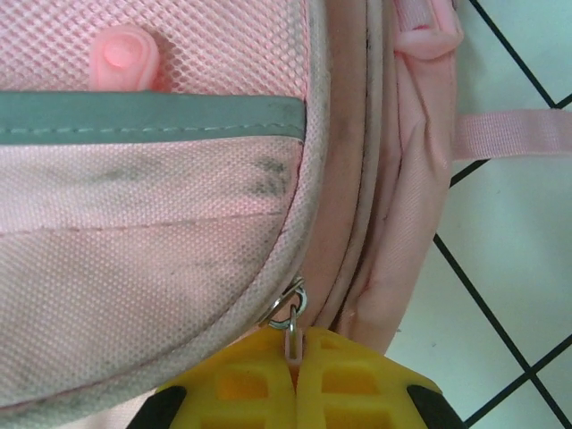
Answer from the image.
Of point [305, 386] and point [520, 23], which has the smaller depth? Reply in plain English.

That would be point [305, 386].

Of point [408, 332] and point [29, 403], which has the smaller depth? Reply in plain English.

That would be point [29, 403].

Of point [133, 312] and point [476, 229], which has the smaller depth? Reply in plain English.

That would be point [133, 312].

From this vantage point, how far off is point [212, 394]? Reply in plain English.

It's about 2.5 inches away.

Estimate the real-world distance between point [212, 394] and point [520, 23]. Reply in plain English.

About 9.6 inches.

